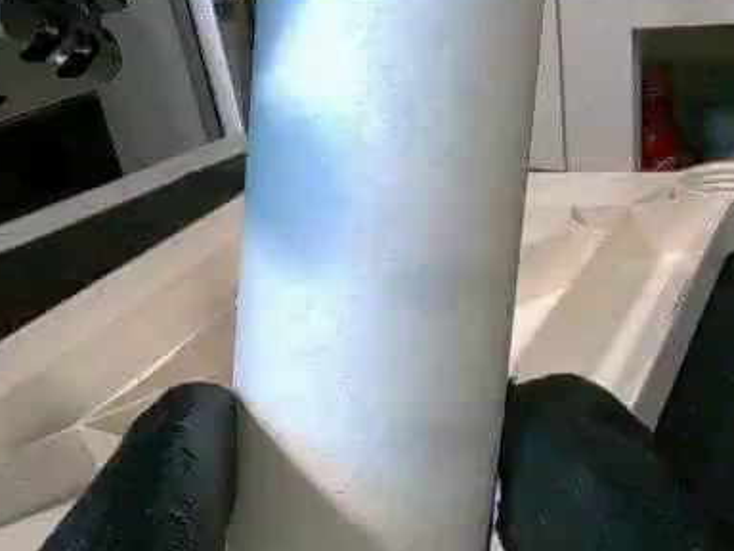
1. how far away is the point at <425, 400> from the point at <322, 484>
Measure in cm. Answer in a sentence.
The vector from the point at <322, 484> to the point at <425, 400> has a length of 1.7 centimeters.
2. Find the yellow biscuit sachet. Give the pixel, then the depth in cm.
There isn't a yellow biscuit sachet in this view.
3. Can you tell how far the leg at <373, 263> is from the camera in cm? Answer in a sentence.
The z-distance from the camera to the leg at <373, 263> is 9.8 centimeters.
4. What depth would a depth sensor at the camera report for the point at <417, 301> in cm? Answer in a sentence.
The z-distance from the camera to the point at <417, 301> is 9.8 centimeters.
